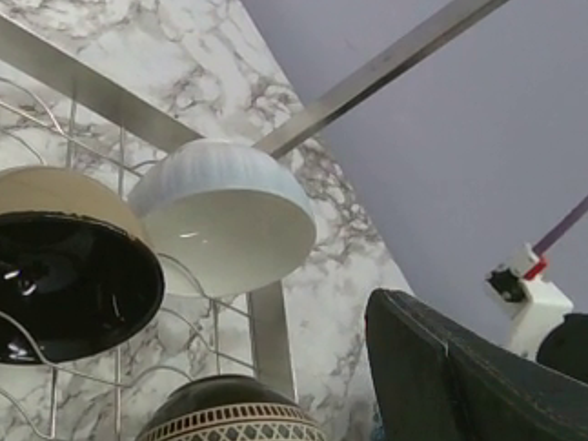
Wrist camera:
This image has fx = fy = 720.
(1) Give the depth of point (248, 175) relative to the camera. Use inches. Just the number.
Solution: 15.2
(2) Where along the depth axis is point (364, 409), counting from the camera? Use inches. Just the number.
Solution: 26.0
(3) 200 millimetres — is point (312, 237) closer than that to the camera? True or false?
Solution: False.
